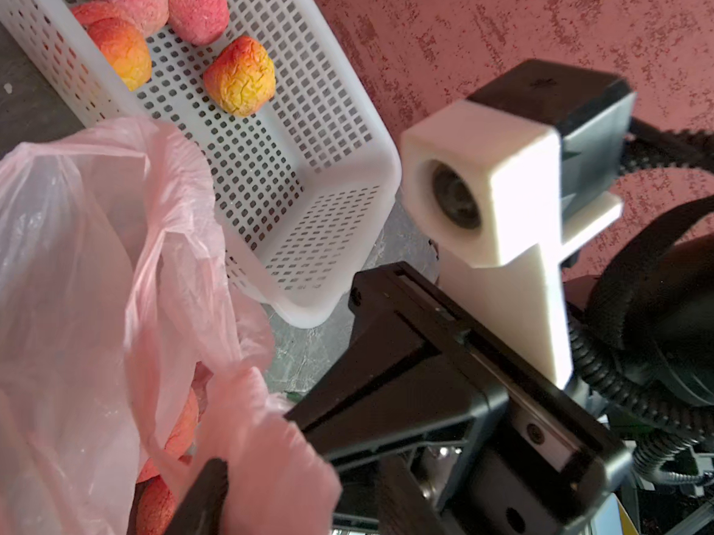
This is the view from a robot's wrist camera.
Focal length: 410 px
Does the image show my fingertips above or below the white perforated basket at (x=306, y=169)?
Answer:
Below
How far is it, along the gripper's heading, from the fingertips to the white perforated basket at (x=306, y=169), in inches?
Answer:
About 16.2 inches
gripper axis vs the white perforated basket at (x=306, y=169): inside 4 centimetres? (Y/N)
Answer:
N
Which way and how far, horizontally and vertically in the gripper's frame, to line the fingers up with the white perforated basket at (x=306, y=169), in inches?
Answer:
0.1 inches to the right; 2.3 inches down
